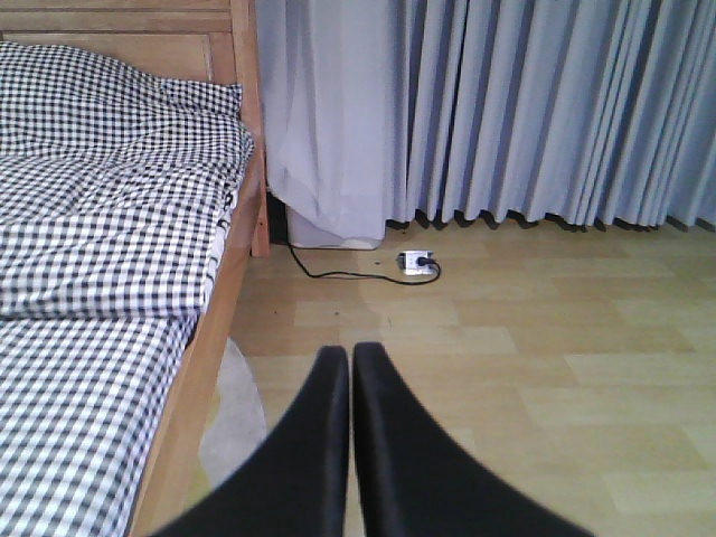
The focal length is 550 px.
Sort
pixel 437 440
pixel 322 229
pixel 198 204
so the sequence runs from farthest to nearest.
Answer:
pixel 322 229, pixel 198 204, pixel 437 440

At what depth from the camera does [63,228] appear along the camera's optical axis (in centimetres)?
89.9

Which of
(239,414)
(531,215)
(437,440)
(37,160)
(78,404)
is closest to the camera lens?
(437,440)

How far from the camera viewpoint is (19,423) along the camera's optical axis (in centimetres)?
66.7

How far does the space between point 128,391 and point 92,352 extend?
9.7 centimetres

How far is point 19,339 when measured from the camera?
799 millimetres

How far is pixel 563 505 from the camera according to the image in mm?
1103

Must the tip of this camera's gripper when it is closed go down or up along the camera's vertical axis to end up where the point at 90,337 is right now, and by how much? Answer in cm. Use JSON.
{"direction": "down", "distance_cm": 10.2}

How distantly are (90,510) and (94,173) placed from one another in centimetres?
72.3

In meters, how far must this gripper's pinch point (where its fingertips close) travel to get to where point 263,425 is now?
1.232

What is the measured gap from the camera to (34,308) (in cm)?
83.1

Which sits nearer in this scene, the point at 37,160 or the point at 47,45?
the point at 37,160

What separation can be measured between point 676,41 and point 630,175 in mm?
461

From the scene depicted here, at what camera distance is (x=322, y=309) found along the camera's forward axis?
1.678 metres

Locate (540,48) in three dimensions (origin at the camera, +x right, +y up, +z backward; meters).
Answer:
(0.632, 0.637, -1.805)

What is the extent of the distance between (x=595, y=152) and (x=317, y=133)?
3.225ft

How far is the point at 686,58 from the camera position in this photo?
5.941 feet

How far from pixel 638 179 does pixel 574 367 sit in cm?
91.5

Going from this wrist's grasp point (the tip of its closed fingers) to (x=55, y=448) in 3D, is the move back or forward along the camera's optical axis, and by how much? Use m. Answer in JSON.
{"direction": "forward", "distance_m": 0.518}

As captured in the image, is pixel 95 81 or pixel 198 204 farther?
pixel 95 81

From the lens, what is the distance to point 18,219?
0.913 metres

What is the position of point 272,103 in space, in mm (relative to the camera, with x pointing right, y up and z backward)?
(-230, 450, -1760)

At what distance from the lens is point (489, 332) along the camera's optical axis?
1.571m

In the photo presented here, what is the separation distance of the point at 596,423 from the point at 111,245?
1.113 m

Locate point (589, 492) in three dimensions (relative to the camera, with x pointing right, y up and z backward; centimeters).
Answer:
(49.0, -49.7, -112.7)

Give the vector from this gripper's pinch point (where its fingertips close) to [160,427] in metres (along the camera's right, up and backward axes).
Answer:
(-0.253, -0.220, -0.647)
